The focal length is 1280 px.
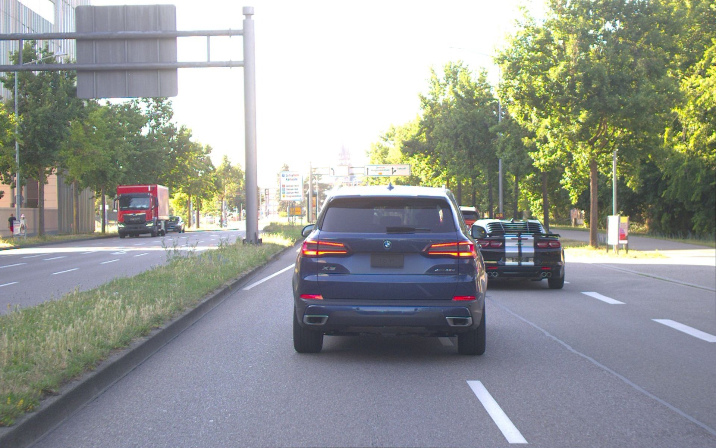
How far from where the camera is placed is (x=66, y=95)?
252 feet

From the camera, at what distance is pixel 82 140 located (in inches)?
3030

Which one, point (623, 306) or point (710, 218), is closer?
point (623, 306)

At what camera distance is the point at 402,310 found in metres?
11.8

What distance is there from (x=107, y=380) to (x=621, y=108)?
33.3m

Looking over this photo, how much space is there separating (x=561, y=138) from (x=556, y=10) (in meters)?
4.60

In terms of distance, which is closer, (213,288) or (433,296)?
(433,296)

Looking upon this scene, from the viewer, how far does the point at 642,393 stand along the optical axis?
10617 millimetres

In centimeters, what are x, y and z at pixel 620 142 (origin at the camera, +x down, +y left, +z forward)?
(-269, -932, 4495)

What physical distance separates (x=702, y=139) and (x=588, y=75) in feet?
58.6

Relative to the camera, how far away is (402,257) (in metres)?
11.9

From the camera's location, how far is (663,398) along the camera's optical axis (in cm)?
1023

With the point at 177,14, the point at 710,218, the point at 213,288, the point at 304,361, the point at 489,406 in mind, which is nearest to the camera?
the point at 489,406

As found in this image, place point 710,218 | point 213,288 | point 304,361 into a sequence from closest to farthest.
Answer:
point 304,361, point 213,288, point 710,218

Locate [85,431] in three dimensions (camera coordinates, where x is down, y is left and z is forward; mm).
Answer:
(1407, 1812, 8572)

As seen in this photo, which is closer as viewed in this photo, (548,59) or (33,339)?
(33,339)

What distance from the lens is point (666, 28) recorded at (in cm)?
4285

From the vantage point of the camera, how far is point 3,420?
25.1 ft

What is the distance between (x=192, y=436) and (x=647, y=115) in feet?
113

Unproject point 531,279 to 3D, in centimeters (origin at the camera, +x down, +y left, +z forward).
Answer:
(110, -321, 2336)

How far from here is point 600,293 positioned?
23416 mm

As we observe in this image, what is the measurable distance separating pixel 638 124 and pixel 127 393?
1307 inches

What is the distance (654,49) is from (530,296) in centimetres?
2237
